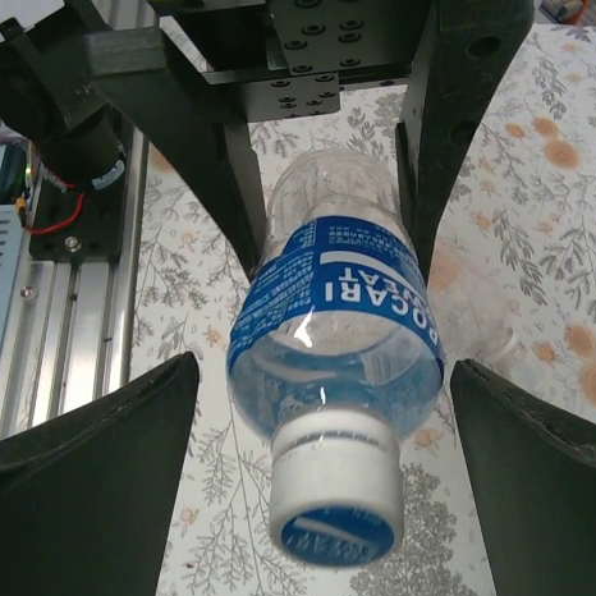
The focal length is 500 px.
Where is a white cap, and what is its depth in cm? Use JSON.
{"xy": [337, 480], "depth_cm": 9.8}
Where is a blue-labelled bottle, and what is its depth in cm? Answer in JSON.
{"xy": [337, 365], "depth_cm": 12.2}
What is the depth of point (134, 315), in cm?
40.0
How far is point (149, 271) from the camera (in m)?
0.42
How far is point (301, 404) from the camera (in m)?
0.12
